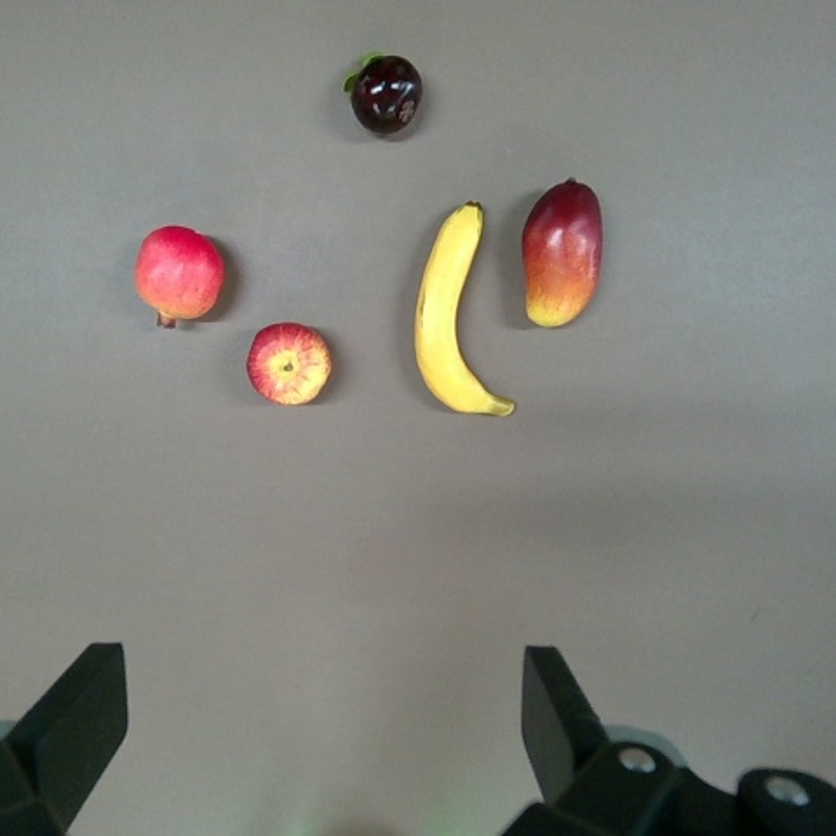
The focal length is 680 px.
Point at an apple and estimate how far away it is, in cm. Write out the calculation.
Location: (289, 363)
Endpoints: (248, 364), (331, 364)
Span in pixels = 331 - 248 = 83 px
True span ≈ 7.2 cm
Depth = focal length * true span / span in pixels = 680 * 7.2 / 83 = 59.0 cm
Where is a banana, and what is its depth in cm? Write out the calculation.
Location: (453, 314)
Endpoints: (440, 228), (470, 414)
Span in pixels = sqrt((470 - 440)^2 + (414 - 228)^2) = 188 px
True span ≈ 16.7 cm
Depth = focal length * true span / span in pixels = 680 * 16.7 / 188 = 60.4 cm
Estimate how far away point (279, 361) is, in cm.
58.0
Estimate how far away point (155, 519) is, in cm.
66.9
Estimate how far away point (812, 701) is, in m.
0.669
